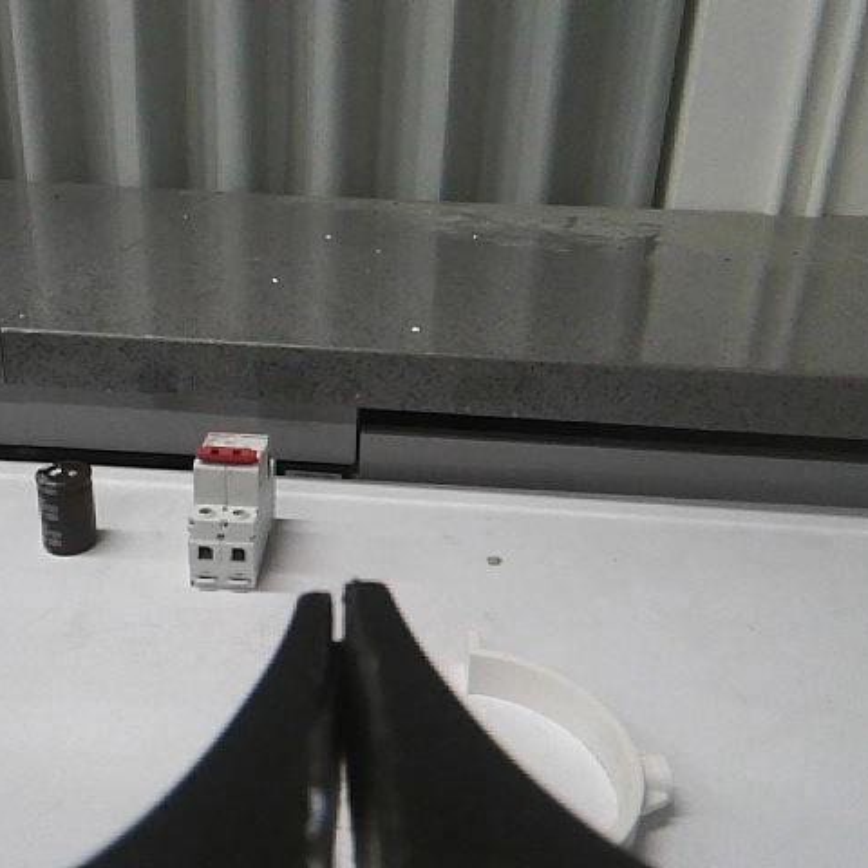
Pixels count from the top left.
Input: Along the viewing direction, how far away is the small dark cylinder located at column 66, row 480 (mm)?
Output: 488mm
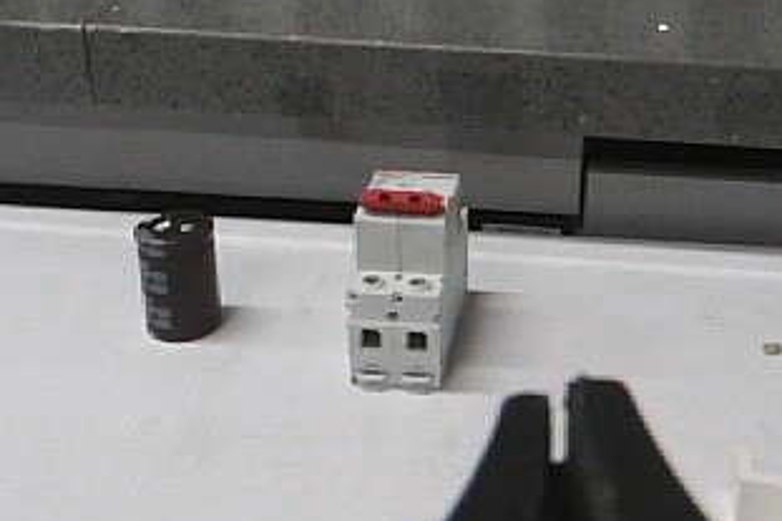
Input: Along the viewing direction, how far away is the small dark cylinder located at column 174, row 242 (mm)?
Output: 487mm
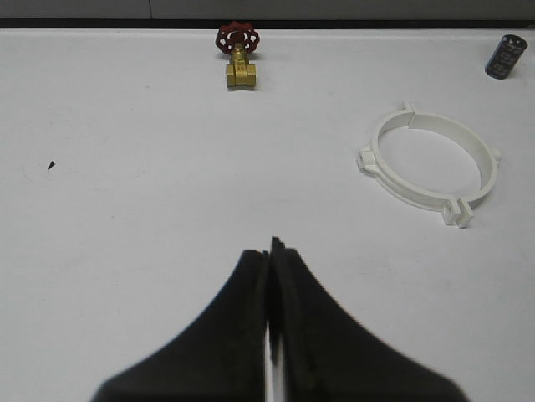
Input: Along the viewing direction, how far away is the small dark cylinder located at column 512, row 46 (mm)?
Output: 488mm
